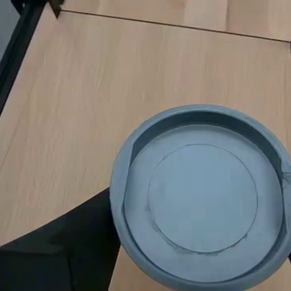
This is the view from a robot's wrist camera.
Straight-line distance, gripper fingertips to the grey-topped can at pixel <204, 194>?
about 1.3 cm
